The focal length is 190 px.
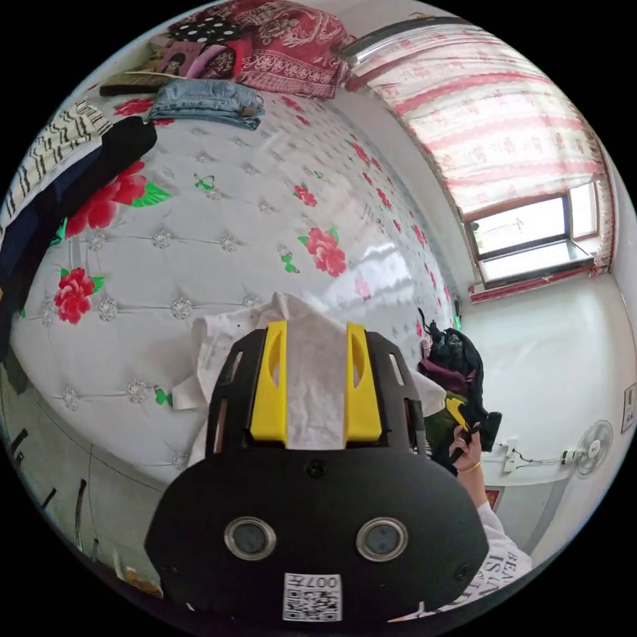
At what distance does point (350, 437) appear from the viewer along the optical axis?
0.060m

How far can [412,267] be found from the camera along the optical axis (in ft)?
3.313

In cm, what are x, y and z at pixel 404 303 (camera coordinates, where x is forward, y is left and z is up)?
(80.3, -38.6, 9.0)

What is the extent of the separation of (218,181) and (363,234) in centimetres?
53.4

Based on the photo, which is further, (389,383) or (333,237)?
(333,237)

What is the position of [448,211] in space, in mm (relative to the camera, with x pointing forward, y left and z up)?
(1361, -1242, 1082)

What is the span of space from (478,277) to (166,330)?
107.61 inches

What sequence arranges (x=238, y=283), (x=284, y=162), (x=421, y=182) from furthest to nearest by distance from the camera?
(x=421, y=182) > (x=284, y=162) > (x=238, y=283)

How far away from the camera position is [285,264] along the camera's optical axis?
15.55 inches

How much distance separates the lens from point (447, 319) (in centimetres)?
154.6

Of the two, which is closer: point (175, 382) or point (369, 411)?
point (369, 411)

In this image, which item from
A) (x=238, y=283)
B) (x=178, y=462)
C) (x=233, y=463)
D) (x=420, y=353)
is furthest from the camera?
(x=420, y=353)

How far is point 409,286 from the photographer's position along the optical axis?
897mm

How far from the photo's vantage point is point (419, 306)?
3.149 ft

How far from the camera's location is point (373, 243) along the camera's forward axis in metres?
0.716

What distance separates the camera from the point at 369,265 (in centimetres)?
64.4

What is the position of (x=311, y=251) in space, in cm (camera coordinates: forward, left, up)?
(45.8, 2.2, 18.4)

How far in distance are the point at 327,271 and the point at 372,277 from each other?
233mm

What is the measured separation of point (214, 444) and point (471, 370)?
108.6cm

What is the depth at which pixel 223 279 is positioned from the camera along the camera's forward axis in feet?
0.977

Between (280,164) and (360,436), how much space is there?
2.153ft

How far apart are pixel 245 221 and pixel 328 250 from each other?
0.801 ft

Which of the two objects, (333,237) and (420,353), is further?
(420,353)
